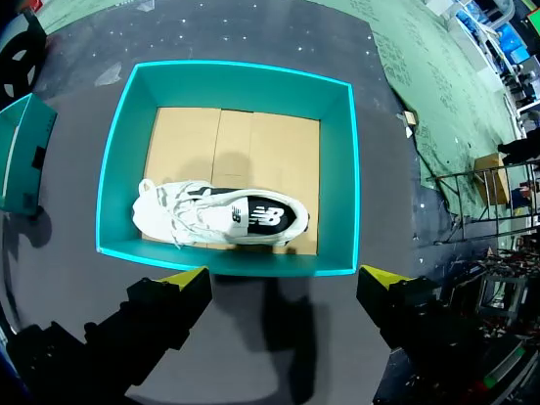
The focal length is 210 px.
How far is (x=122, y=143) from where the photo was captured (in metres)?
0.259

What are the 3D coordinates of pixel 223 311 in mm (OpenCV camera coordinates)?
(-94, 213, 360)

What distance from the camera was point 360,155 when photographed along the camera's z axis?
1.419 ft

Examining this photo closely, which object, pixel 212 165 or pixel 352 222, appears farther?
pixel 212 165

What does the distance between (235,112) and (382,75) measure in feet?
5.824

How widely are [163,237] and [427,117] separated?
2250mm

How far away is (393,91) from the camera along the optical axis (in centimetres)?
142.1

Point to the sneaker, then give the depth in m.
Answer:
(222, 216), 0.283 m

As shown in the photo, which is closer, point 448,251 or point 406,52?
point 448,251

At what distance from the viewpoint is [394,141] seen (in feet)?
1.507

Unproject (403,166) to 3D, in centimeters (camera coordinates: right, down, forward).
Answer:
(34.9, -9.2, 45.8)

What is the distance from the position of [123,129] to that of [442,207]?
2177 millimetres

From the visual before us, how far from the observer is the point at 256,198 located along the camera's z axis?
0.323m

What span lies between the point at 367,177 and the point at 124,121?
1.614 feet

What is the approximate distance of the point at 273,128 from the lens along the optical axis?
15.89 inches

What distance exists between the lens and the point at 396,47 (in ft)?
5.091

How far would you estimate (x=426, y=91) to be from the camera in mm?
1535

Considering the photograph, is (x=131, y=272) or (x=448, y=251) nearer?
(x=131, y=272)
